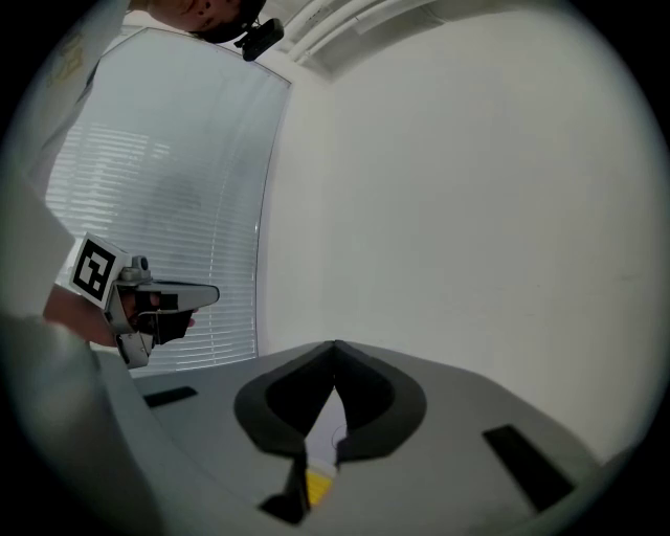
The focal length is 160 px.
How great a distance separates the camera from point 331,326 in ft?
2.099

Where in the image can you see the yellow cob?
[316,484]

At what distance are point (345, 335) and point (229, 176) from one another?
0.743m

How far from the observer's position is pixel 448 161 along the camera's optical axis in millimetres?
359

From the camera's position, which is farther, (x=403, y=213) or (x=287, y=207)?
(x=287, y=207)

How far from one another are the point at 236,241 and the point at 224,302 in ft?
0.676

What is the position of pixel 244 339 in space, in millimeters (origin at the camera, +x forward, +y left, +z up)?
(473, 312, -253)

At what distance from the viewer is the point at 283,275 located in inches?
23.04

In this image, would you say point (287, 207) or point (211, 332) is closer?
point (211, 332)

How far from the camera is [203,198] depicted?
1.331ft

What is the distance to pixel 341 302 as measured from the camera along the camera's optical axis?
0.617 metres

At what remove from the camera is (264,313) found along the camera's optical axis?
515 mm

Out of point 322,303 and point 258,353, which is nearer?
point 258,353

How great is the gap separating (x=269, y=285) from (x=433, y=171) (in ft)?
2.169

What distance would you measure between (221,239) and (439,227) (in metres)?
0.666

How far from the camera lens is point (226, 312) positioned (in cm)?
44.5

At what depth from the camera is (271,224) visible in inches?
22.19

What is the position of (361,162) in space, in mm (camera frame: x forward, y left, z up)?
(590, -111, 434)
